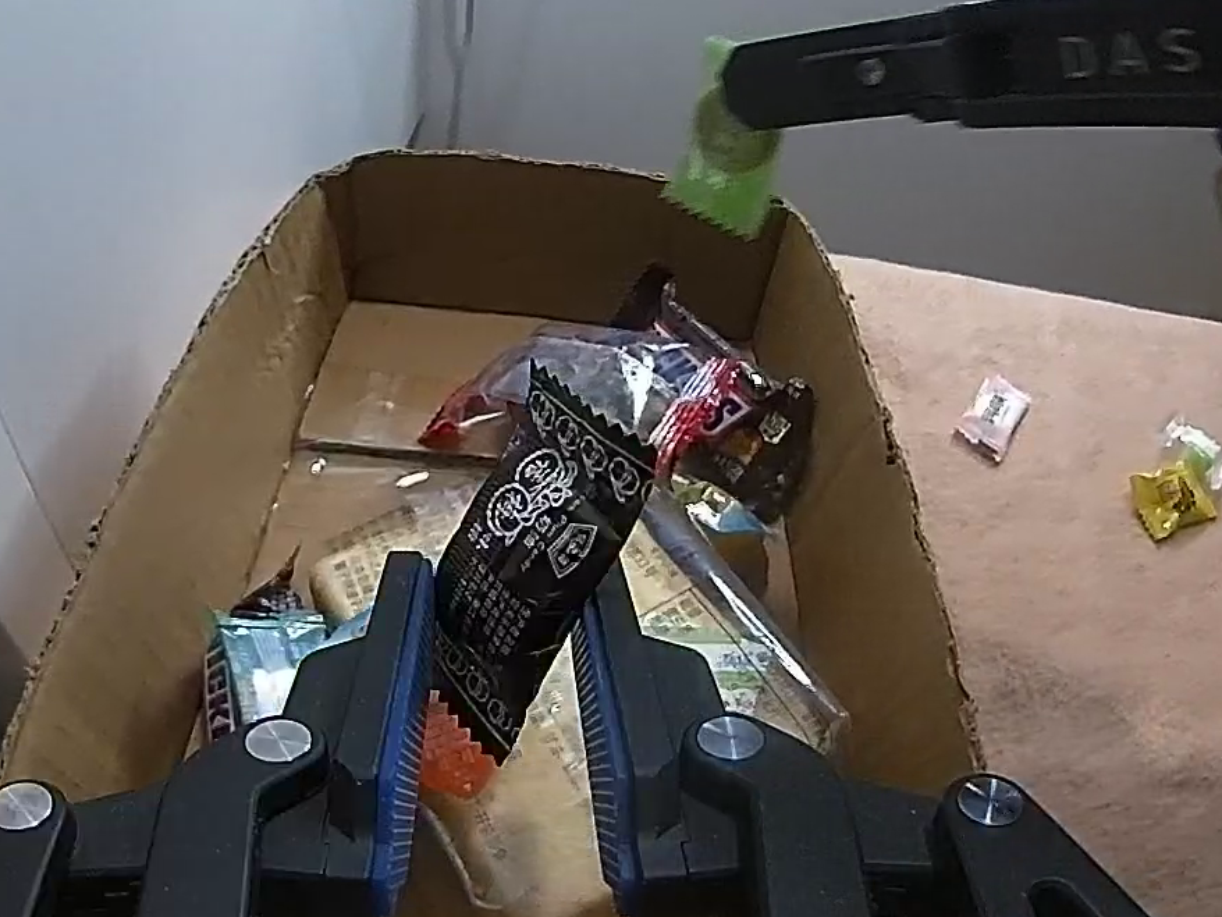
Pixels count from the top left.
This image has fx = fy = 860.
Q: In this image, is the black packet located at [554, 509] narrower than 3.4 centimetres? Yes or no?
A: Yes
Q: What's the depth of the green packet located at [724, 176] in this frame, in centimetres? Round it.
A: Its depth is about 19 centimetres.
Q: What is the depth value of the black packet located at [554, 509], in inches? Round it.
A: 4 inches or so.
